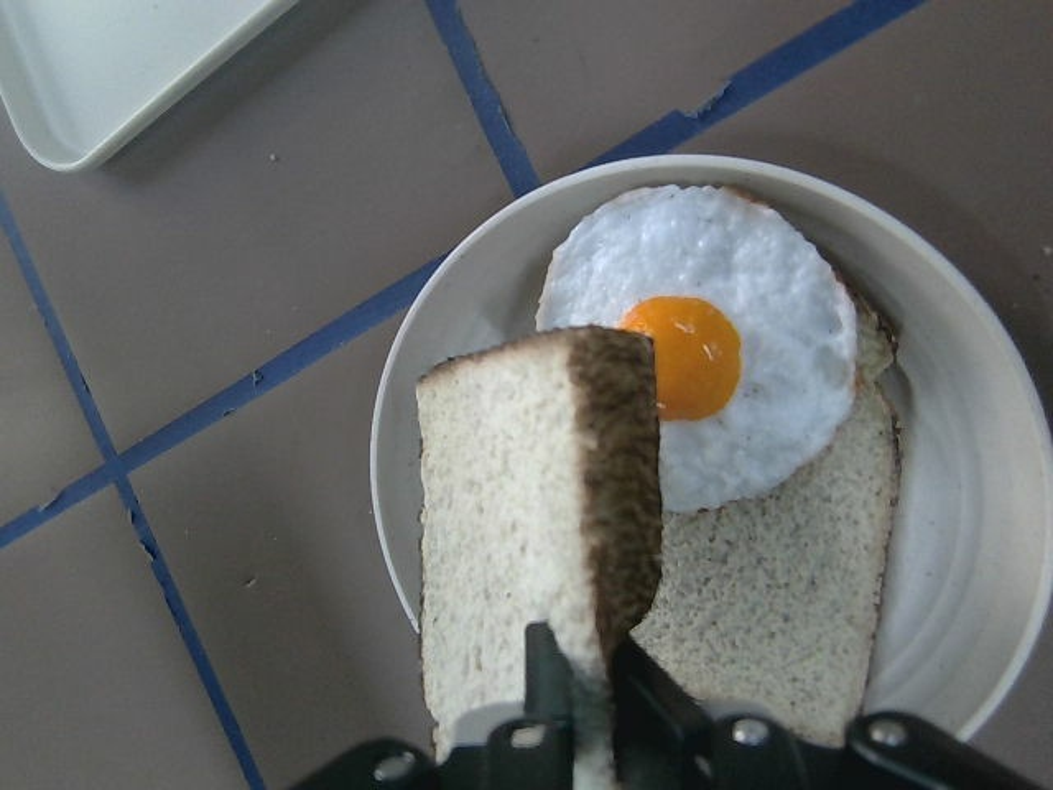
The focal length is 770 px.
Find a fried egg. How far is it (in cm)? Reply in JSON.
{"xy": [693, 267], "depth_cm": 20.6}
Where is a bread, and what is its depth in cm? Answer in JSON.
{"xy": [538, 427], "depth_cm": 15.0}
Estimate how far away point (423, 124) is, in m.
0.262
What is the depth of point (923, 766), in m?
0.100
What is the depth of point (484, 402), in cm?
17.1
